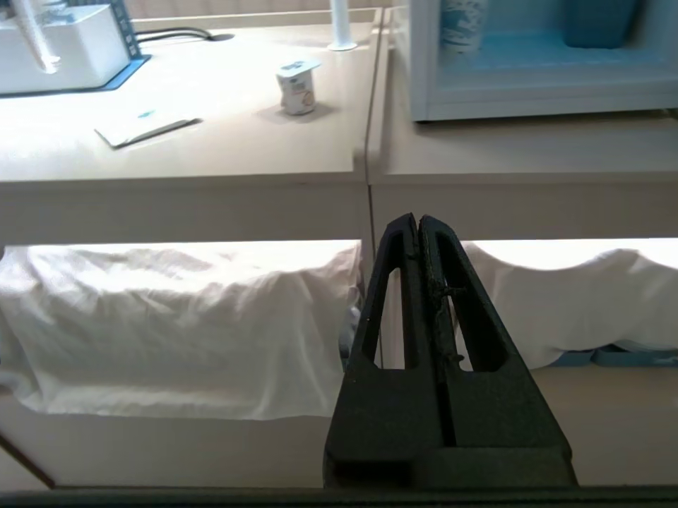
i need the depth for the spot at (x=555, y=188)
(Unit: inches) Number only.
19.7
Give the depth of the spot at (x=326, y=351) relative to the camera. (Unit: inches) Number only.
33.4
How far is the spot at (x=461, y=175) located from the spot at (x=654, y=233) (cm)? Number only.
25.8
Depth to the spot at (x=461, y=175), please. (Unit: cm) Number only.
50.3
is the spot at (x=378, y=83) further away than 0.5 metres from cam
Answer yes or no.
Yes.
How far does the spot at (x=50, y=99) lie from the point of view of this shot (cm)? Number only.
79.8
